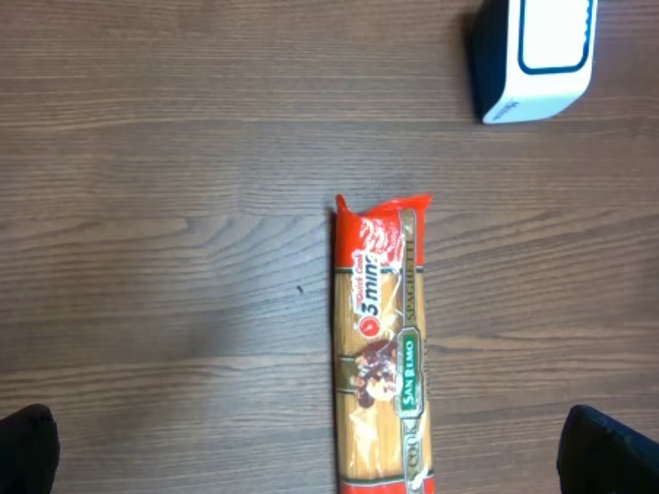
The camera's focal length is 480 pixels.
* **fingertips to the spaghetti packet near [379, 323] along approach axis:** 27.5 cm
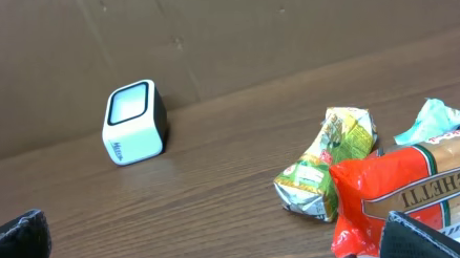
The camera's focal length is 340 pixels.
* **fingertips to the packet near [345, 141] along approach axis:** 23.5 cm
